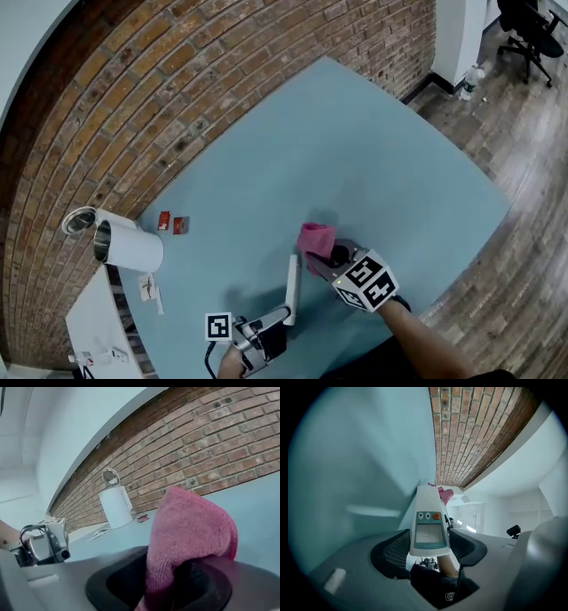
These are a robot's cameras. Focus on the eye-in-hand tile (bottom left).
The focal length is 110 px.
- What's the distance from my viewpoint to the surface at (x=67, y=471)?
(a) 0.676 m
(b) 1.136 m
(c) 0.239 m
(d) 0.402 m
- (b)
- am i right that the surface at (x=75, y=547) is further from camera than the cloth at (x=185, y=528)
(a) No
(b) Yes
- (b)
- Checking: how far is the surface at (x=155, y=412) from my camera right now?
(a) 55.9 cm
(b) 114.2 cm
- (a)
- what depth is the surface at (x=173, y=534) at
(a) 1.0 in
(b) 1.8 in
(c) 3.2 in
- (c)
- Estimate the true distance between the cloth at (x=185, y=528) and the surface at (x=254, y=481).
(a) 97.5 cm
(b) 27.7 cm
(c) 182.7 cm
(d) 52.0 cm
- (d)
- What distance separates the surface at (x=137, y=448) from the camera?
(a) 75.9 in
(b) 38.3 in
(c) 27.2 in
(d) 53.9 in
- (c)
